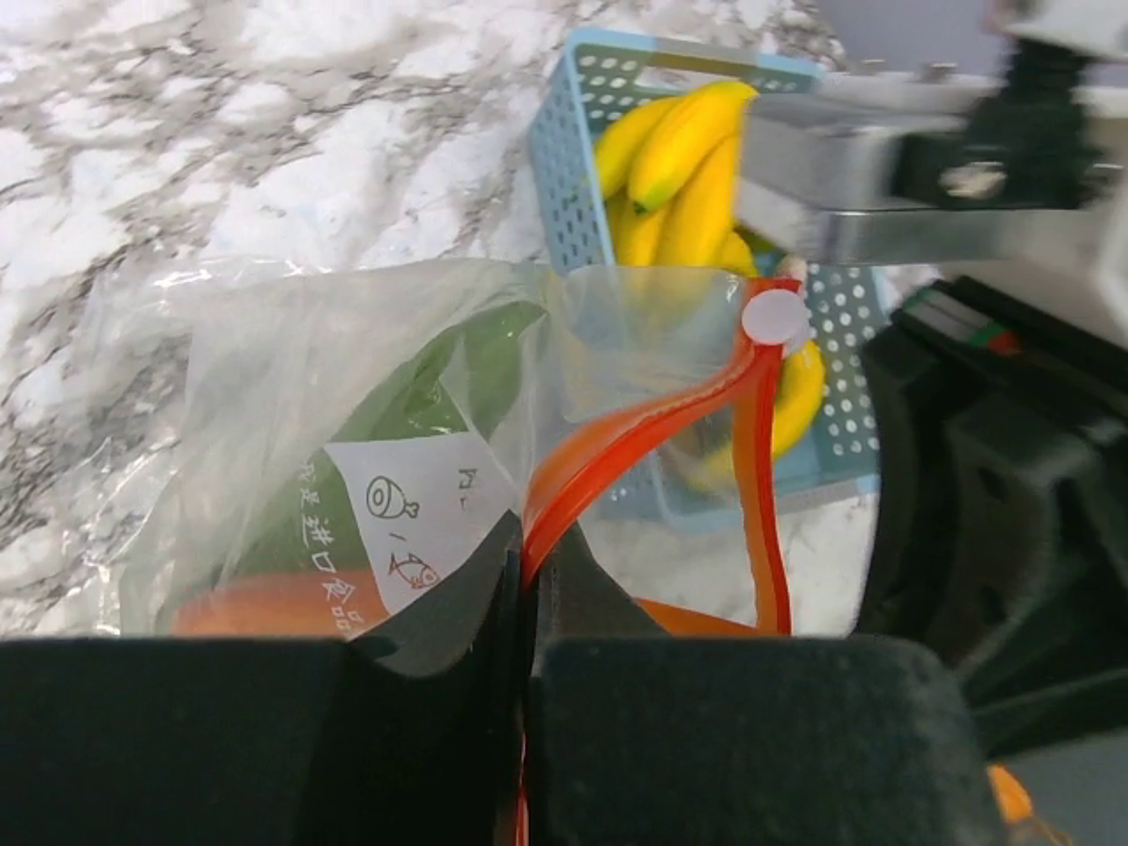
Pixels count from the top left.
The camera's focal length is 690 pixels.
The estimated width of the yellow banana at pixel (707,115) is 3 cm.
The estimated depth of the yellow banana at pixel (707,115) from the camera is 40 cm.
